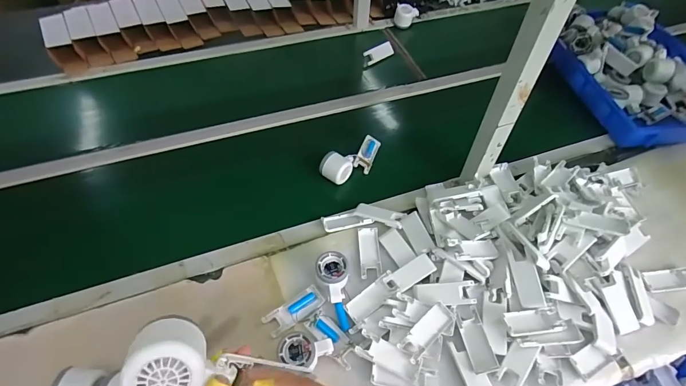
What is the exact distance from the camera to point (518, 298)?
63.4cm

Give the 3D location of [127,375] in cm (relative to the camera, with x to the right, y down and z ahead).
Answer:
(-15.5, 13.2, 27.3)

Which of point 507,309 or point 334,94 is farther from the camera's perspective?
point 334,94

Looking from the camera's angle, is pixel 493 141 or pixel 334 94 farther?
pixel 334 94

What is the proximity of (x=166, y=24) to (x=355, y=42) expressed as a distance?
54.4 centimetres

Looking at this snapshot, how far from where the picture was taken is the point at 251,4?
3.626 feet

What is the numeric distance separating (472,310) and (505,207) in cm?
21.5

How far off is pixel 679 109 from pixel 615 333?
2.095 feet

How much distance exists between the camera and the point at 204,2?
1.09 meters

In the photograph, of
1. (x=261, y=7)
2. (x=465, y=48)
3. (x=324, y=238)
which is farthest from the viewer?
(x=465, y=48)

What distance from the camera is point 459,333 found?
2.047 feet

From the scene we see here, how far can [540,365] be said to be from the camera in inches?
23.20

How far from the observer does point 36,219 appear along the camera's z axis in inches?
36.20

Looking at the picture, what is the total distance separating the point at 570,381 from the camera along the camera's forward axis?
1.912 ft

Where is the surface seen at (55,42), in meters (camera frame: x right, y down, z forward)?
(-0.728, -0.383, 0.960)

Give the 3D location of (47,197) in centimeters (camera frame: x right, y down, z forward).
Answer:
(-72.8, 1.2, 93.3)

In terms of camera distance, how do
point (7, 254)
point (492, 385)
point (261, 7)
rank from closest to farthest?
point (492, 385) < point (7, 254) < point (261, 7)

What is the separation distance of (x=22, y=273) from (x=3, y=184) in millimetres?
215

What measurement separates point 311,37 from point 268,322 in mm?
866

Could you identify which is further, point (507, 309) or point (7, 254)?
point (7, 254)

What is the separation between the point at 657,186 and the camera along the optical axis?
2.641 ft

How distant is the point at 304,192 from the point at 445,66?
26.97 inches

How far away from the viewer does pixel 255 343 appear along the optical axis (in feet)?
1.99
